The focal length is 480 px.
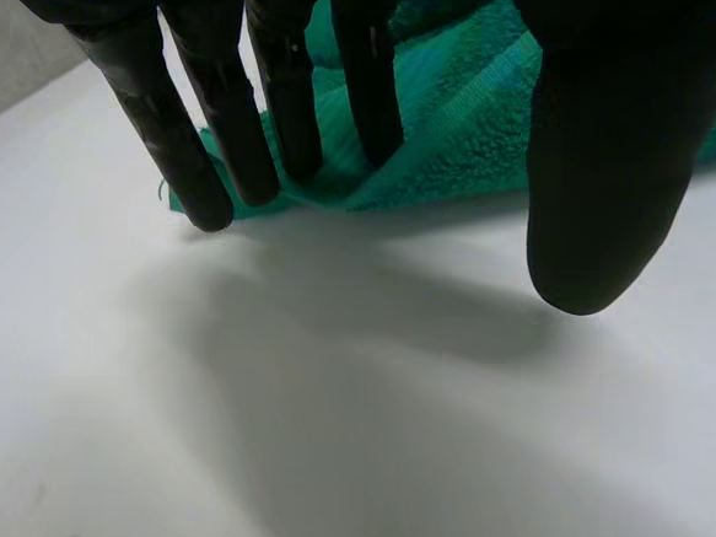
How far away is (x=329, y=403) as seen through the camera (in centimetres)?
18.7

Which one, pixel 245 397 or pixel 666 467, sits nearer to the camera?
pixel 666 467

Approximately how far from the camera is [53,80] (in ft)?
1.921

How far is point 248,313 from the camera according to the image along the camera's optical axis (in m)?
0.229

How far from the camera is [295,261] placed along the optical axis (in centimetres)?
24.2

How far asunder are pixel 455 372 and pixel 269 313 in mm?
91

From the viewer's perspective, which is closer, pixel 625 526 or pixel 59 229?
pixel 625 526

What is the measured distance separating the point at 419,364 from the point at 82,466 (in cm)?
14.6

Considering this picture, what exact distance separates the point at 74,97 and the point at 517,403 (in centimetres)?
55.1

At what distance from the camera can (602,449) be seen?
6.03 inches

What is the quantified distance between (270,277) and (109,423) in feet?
0.314

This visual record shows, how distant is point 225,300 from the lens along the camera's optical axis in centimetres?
24.0

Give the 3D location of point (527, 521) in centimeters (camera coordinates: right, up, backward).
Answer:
(5.2, -7.7, -14.5)

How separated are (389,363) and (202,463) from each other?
82mm

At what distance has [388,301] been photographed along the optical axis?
0.212m

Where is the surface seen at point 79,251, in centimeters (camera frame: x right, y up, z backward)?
(-18.0, 1.1, -31.1)

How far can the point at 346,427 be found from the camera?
17.9 cm

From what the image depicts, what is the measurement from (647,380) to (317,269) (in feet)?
0.472

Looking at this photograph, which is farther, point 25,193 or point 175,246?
point 25,193

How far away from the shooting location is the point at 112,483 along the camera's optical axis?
19.1cm

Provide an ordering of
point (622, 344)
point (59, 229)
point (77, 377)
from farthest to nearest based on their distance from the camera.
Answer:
point (59, 229) > point (77, 377) > point (622, 344)

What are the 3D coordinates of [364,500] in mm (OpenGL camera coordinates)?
(2, -78, -161)

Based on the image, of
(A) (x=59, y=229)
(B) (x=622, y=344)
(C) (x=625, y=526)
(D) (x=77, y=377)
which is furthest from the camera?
(A) (x=59, y=229)
